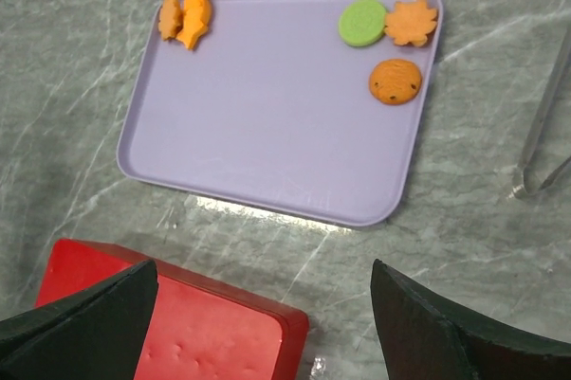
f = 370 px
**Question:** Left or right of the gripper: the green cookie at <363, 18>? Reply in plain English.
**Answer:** With the gripper as reference, the green cookie at <363, 18> sits to the right.

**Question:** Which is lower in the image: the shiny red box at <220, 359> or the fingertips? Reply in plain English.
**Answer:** The shiny red box at <220, 359> is lower in the image.

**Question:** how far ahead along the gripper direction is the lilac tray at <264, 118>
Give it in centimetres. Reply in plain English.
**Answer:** Only counting the approach direction, the lilac tray at <264, 118> is forward of the fingertip plane by 23.5 centimetres.

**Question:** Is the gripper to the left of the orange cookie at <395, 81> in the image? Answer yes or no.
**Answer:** Yes

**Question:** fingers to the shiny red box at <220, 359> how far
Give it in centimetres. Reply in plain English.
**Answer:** Straight-line range from the fingertips to the shiny red box at <220, 359>: 15.7 centimetres.

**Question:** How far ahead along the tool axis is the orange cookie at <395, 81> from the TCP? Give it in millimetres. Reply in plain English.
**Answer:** The remaining forward travel before the fingers are even with the orange cookie at <395, 81> is 219 millimetres.

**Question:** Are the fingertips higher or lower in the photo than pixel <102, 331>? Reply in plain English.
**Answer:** In the photo, the fingertips appear higher than pixel <102, 331>.

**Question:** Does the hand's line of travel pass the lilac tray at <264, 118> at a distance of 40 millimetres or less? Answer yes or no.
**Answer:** No

